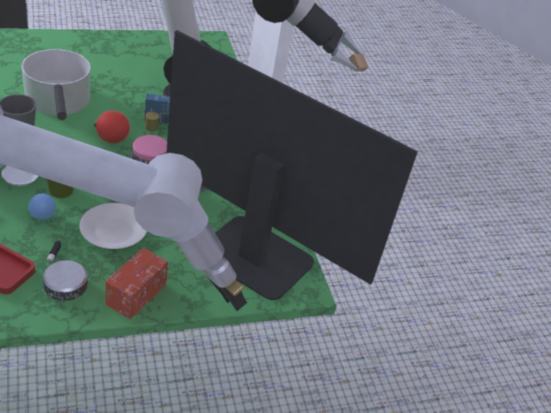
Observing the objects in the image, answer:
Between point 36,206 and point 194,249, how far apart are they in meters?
0.561

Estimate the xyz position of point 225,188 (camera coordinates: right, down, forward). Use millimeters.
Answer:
(-105, -37, 1578)

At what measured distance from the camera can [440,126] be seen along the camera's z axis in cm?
377.4

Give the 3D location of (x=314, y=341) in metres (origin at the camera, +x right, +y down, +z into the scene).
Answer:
(0.137, 0.472, 2.610)

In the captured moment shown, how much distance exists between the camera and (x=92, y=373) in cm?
237.4

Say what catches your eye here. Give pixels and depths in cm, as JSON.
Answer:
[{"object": "block", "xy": [359, 62], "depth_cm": 176.6}, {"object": "plate", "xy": [111, 226], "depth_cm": 163.6}]

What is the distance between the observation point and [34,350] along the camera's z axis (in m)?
2.406

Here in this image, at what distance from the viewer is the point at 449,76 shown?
4.184 metres

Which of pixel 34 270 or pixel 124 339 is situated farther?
pixel 124 339

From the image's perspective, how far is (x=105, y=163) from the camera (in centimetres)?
110.3

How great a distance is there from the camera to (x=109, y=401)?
2309 millimetres

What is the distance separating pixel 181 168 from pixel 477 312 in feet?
6.503

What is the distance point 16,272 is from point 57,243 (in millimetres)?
104

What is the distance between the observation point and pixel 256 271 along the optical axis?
1592mm

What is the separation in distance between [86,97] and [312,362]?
118.3 cm

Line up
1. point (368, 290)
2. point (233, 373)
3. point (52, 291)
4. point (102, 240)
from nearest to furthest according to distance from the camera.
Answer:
point (52, 291) → point (102, 240) → point (233, 373) → point (368, 290)

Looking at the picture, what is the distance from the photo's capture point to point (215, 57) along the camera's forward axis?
4.632 feet

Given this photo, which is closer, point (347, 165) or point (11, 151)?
point (11, 151)
